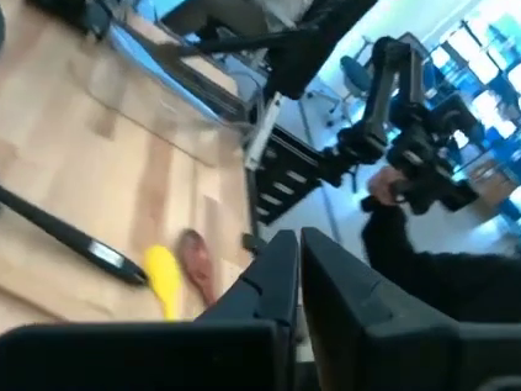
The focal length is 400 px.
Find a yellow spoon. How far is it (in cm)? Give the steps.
Position in the image: (161, 268)
Opposite edges: (154, 245), (178, 313)
Apparent span = sqrt((178 - 154)^2 + (313 - 245)^2) = 72 px
Real span: about 8.0 cm
Depth = focal length * real span / apparent span = 400 * 8.0 / 72 = 44.4 cm
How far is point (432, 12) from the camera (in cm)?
397.4
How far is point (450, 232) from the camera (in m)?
4.122
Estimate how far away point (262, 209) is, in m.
0.924
